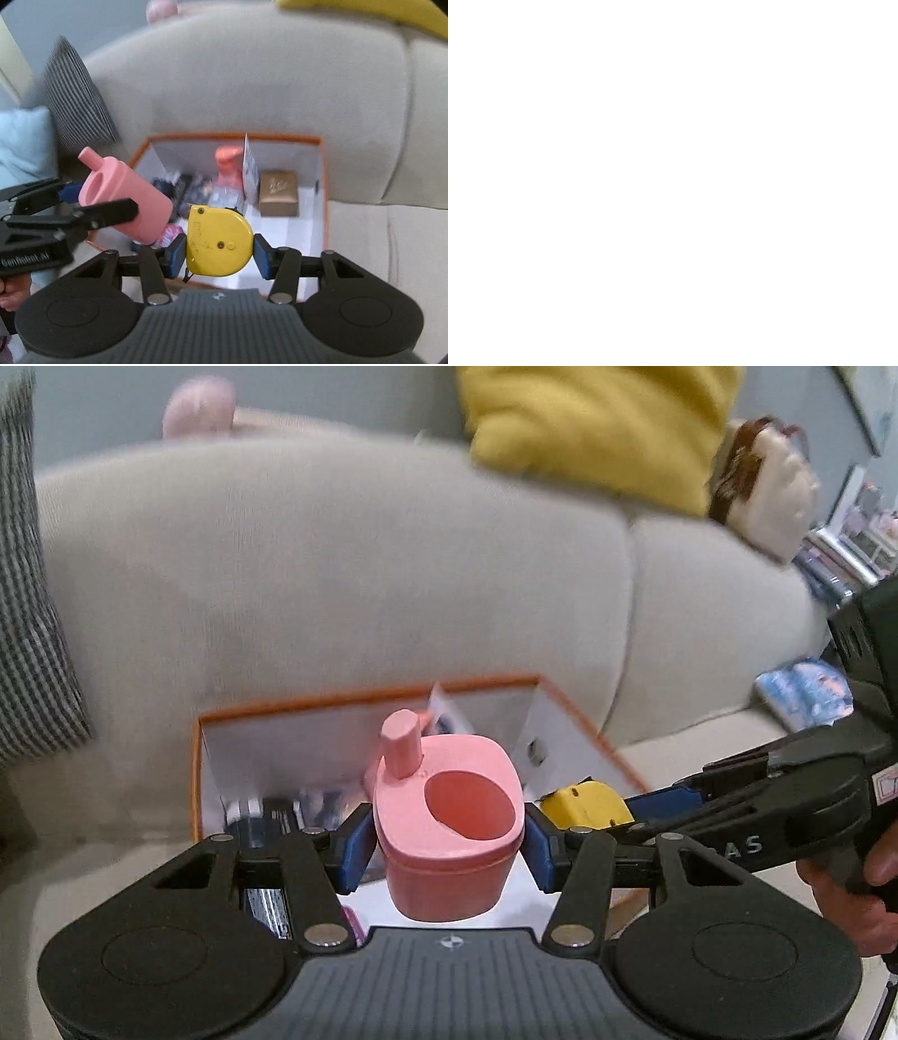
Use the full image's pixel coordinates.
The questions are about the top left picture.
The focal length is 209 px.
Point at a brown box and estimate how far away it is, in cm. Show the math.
Location: (277, 193)
Endpoints: (278, 170), (278, 216)
Size in the image = 216 − 170 = 46 px
Physical size ≈ 7.5 cm
Distance from the camera = focal length × physical size ÷ size in the image = 209 × 7.5 ÷ 46 = 34.1 cm
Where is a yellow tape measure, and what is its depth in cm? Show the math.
Location: (218, 241)
Endpoints: (187, 239), (253, 244)
Size in the image = √((253 − 187)² + (244 − 239)²) = 66 px
Physical size ≈ 3.9 cm
Distance from the camera = focal length × physical size ÷ size in the image = 209 × 3.9 ÷ 66 = 12.3 cm
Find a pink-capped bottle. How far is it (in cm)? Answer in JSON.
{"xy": [228, 174], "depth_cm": 32.4}
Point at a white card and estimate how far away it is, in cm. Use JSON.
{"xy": [250, 165], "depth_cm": 29.6}
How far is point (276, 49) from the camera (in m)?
0.207
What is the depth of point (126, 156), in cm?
42.8
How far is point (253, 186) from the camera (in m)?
0.319
